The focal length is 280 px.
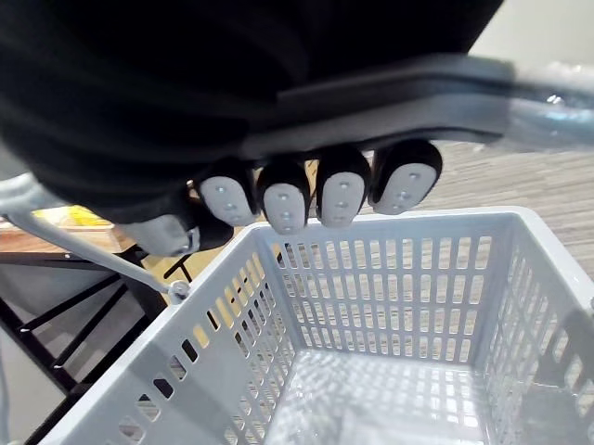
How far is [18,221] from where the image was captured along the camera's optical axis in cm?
12.1

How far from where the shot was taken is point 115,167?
6.0 centimetres

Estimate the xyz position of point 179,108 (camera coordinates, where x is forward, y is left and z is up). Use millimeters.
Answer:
(54, 21, 24)

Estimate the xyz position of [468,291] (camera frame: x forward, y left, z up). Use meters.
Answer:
(0.270, -0.172, -0.056)

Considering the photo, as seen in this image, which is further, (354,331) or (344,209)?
(354,331)

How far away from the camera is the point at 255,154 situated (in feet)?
0.220

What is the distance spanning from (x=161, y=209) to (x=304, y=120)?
0.143 feet

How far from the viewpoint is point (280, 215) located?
3.25 inches

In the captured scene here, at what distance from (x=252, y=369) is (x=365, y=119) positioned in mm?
289

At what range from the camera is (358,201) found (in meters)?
0.078

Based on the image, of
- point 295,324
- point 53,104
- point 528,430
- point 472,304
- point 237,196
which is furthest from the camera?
point 295,324

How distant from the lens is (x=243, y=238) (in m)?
0.293

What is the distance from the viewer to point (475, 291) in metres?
0.267

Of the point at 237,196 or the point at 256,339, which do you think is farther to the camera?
the point at 256,339

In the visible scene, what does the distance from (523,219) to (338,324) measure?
0.219 metres

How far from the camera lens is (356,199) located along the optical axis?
0.077 metres

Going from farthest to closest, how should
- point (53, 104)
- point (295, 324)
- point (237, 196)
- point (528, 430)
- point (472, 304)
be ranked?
1. point (295, 324)
2. point (472, 304)
3. point (528, 430)
4. point (237, 196)
5. point (53, 104)

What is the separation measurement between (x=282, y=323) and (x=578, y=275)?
0.285 meters

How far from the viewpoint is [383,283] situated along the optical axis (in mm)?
299

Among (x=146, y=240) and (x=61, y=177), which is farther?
(x=146, y=240)

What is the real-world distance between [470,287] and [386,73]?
0.908ft

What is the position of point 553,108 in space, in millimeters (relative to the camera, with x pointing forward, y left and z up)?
(51, -49, 23)

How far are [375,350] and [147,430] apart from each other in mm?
261
